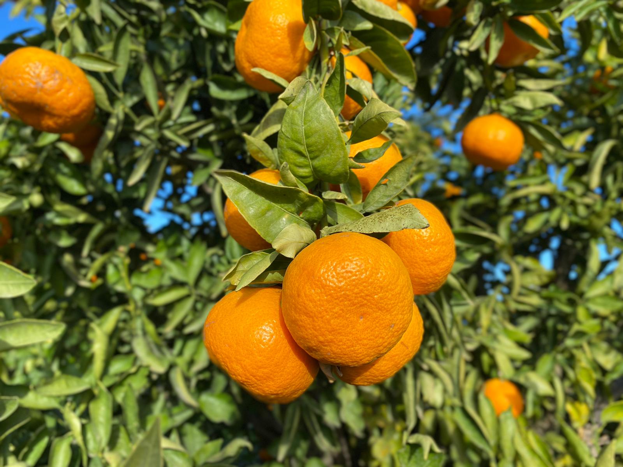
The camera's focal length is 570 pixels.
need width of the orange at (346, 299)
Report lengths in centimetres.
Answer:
The true width of the orange at (346, 299) is 6.7 cm.
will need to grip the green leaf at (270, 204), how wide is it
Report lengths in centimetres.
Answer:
For the green leaf at (270, 204), the width is 2.9 cm.
